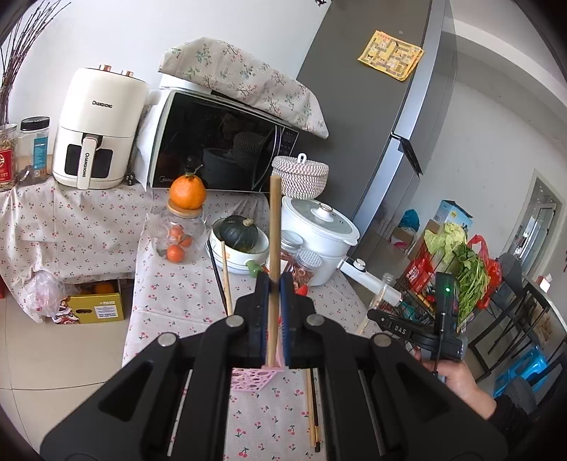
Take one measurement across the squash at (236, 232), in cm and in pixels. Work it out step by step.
Real span ≈ 9.7 cm
Opposite edges: (219, 227), (257, 238)
Span in pixels = √((257 - 219)² + (238 - 227)²) = 40 px
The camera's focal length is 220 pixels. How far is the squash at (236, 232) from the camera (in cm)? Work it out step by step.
Distance = focal length × real span / span in pixels = 220 × 9.7 / 40 = 53.4 cm
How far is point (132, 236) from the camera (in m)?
0.519
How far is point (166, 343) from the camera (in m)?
0.061
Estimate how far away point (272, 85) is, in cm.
50.4
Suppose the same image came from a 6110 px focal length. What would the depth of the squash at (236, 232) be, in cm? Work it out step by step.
Distance = focal length × real span / span in pixels = 6110 × 9.7 / 40 = 1481.7 cm
